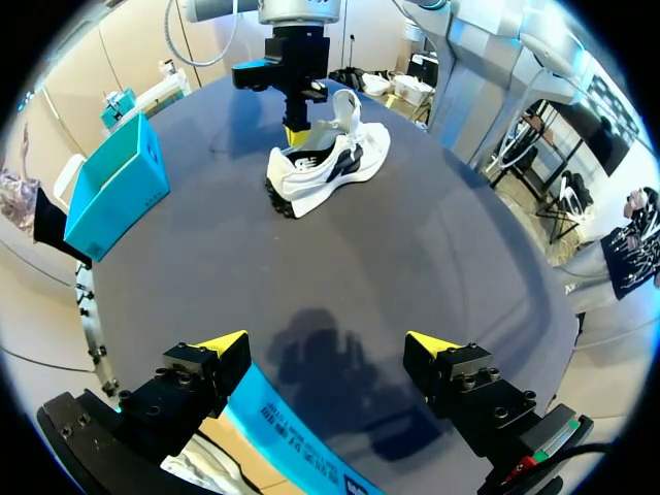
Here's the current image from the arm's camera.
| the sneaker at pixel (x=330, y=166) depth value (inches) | 13 |
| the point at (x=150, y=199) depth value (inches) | 15 |
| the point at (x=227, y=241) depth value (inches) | 14 |
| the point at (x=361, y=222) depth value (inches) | 15 |
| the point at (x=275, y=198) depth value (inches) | 14 |
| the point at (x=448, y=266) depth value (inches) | 14 |
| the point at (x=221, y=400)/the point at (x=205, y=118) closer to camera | point at (x=221, y=400) |
